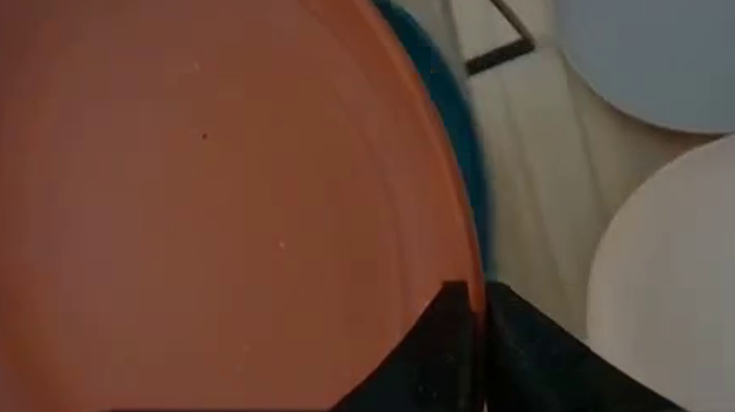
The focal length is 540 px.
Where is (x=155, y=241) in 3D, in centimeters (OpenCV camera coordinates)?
(-5.6, 1.0, 15.1)

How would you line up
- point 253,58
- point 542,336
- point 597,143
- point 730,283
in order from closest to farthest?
point 542,336, point 253,58, point 730,283, point 597,143

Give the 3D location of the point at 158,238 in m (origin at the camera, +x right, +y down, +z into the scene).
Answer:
(-0.055, 0.009, 0.151)

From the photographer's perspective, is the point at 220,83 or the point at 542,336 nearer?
the point at 542,336

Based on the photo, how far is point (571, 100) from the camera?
0.30 m

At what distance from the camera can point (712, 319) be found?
0.25 m

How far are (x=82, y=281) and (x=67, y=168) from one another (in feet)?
0.11

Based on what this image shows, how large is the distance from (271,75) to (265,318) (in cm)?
6.0

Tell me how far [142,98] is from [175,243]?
0.04 metres

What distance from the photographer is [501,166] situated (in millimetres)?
321

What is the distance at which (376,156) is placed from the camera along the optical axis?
0.381 ft

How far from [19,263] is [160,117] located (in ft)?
0.23

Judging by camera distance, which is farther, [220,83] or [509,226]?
[509,226]

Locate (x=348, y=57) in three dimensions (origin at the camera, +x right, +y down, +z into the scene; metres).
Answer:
(-0.004, -0.031, 0.114)

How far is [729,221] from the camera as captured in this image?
0.813 feet

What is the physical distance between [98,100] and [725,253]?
0.890ft

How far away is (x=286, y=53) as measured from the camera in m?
0.12

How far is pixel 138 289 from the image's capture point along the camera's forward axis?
0.512 ft

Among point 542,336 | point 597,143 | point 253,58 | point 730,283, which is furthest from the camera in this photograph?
point 597,143

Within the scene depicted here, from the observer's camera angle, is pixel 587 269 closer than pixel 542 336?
No

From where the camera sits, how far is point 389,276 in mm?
120

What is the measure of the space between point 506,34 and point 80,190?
262mm

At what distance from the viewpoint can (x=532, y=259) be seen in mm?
303
